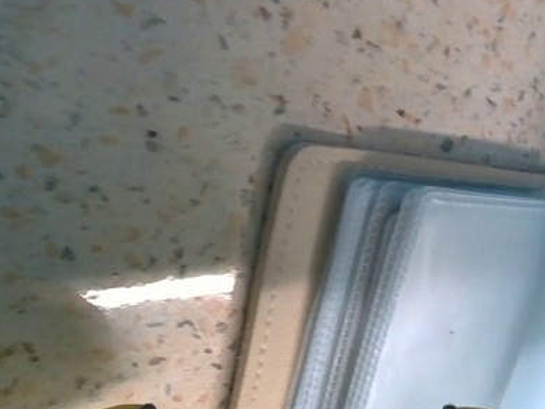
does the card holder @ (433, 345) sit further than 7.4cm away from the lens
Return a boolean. true
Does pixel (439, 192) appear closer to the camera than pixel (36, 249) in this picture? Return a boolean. false
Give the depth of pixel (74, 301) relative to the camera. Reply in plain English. The camera is separated from pixel (74, 301) by 9.3cm.
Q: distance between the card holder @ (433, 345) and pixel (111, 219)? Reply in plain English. Pixel (111, 219) lies at a distance from the card holder @ (433, 345) of about 7.7cm.
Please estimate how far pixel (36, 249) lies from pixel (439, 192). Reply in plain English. Measured point to point, pixel (36, 249) and pixel (439, 192) are 7.6cm apart.
